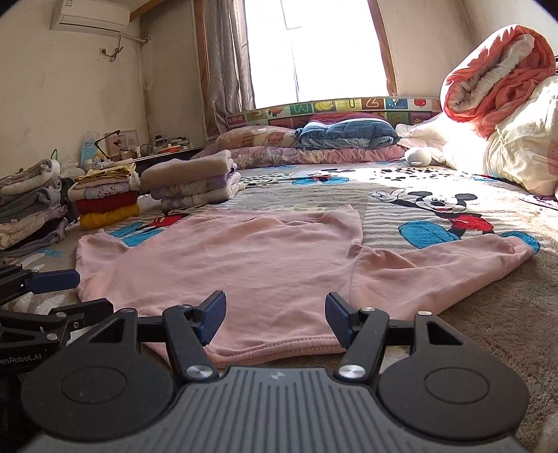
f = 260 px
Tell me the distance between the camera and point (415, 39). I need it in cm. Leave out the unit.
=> 125
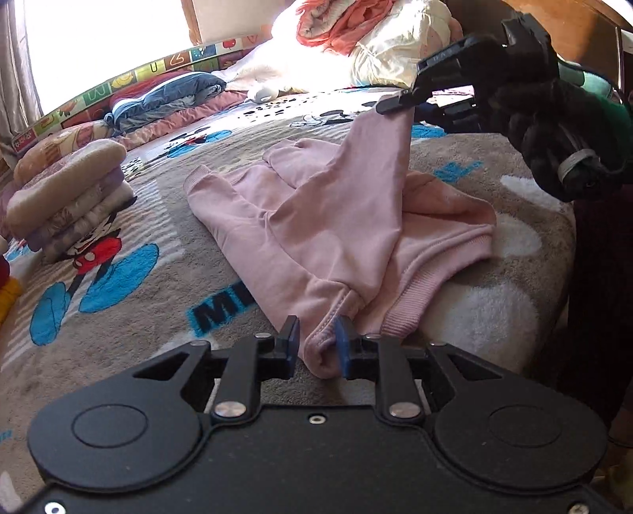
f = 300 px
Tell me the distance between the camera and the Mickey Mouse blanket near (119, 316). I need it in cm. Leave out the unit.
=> 21
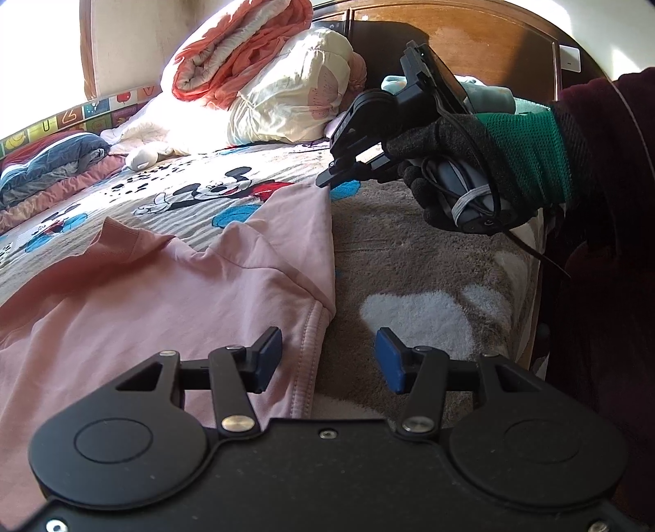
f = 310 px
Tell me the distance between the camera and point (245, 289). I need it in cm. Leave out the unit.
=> 22
